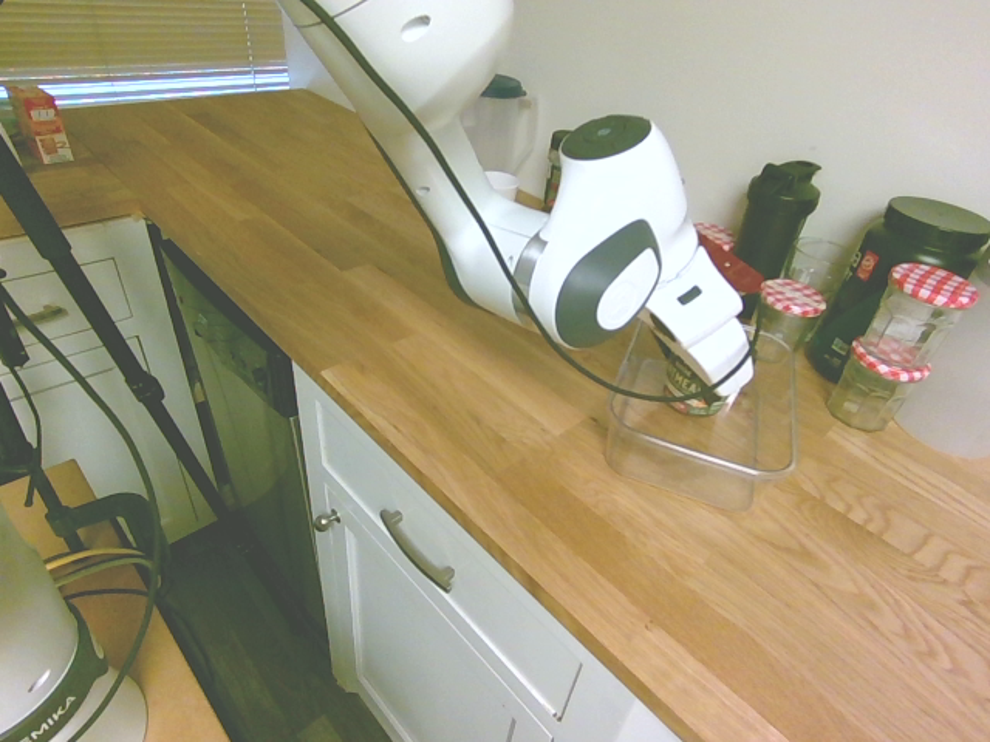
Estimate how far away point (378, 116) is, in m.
0.342
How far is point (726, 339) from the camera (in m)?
0.520
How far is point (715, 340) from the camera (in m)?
0.521
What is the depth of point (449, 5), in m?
0.285
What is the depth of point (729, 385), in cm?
54.7
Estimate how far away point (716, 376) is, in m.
0.535
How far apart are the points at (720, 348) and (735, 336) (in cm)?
1.7
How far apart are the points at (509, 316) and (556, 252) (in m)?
0.077
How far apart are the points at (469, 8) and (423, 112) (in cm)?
5.5
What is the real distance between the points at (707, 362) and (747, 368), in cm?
4.6
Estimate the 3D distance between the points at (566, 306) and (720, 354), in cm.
16.6
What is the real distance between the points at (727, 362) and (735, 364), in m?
0.009
